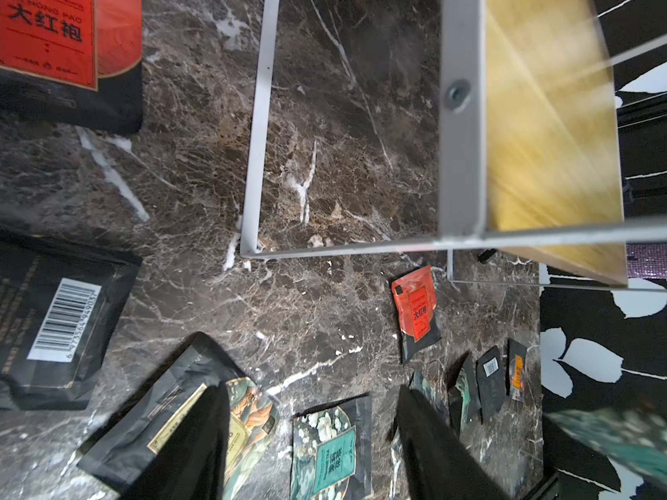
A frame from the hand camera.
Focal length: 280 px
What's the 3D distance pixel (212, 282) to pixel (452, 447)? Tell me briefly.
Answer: Estimated: 15.8 cm.
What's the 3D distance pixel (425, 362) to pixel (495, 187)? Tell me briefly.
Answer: Estimated: 30.3 cm.
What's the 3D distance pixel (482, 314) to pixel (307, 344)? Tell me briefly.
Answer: Estimated: 32.8 cm.
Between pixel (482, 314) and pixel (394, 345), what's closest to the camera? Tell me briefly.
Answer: Pixel (394, 345), by the look of it.
